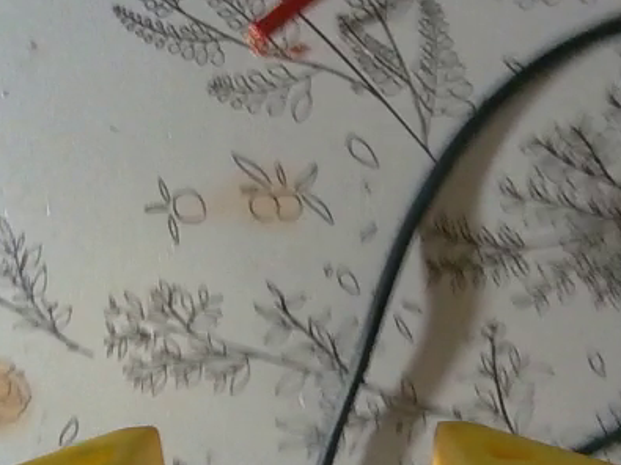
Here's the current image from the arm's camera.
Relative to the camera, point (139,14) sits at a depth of 93 millimeters.
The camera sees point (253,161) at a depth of 101 millimeters.
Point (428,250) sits 108 millimeters from the camera.
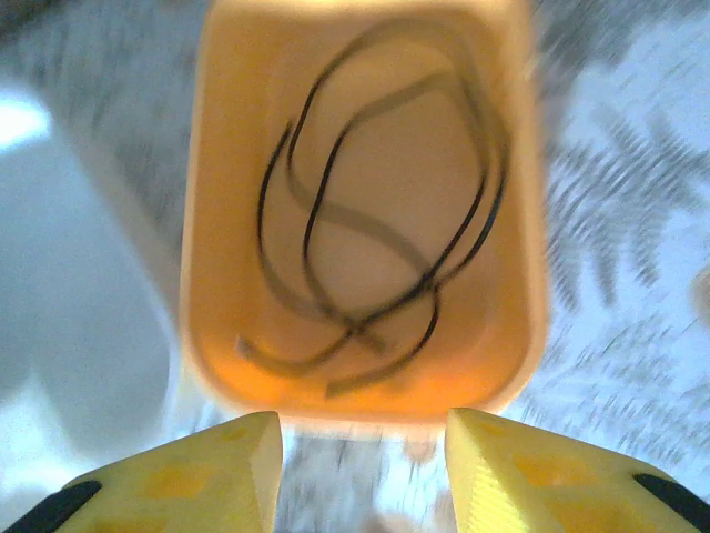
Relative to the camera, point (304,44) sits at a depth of 276 millimeters.
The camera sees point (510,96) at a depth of 212 millimeters.
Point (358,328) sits 246 millimeters from the camera.
